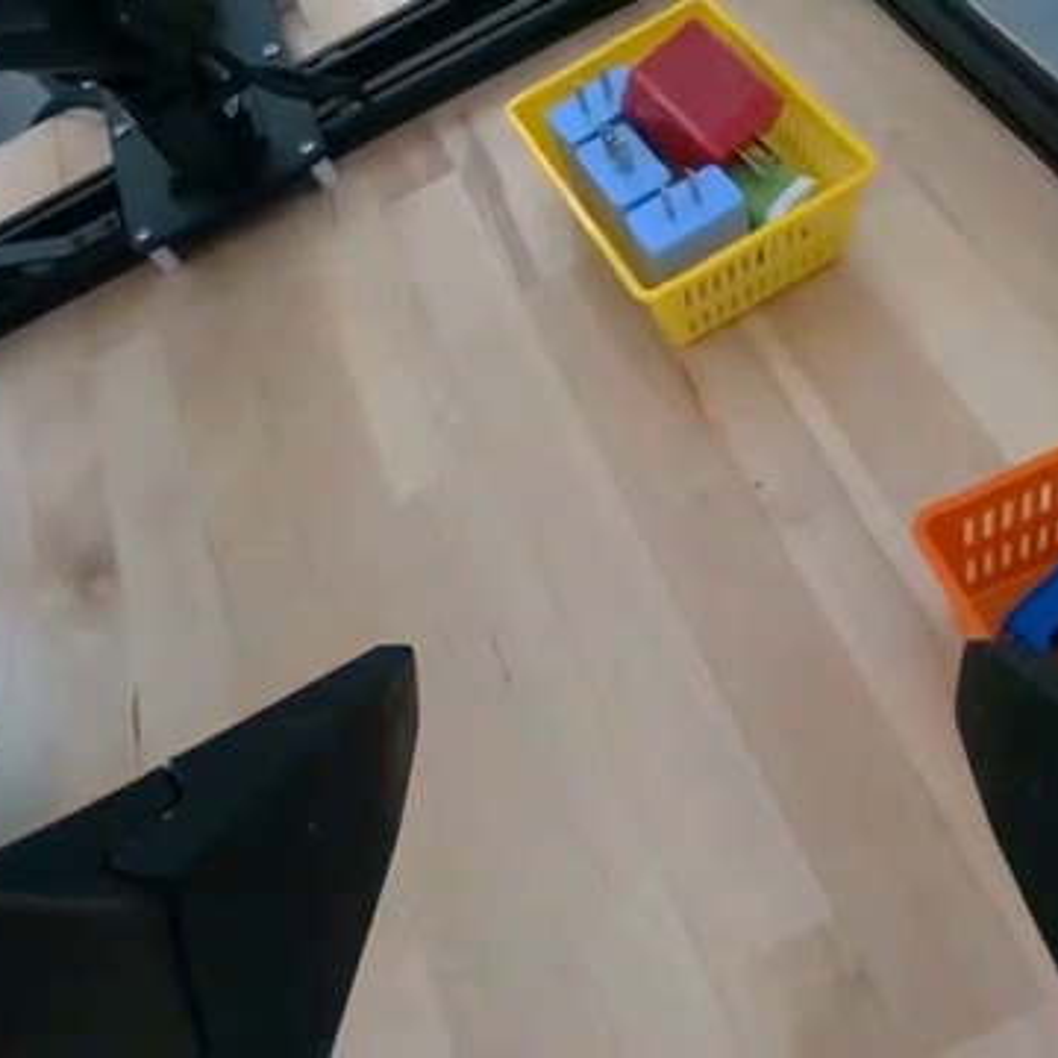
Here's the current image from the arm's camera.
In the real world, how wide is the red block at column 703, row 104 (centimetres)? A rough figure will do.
Looks like 6 centimetres.
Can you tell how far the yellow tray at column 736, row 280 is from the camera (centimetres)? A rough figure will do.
Approximately 41 centimetres.
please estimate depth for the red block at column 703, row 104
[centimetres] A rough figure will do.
I'd say 41 centimetres.
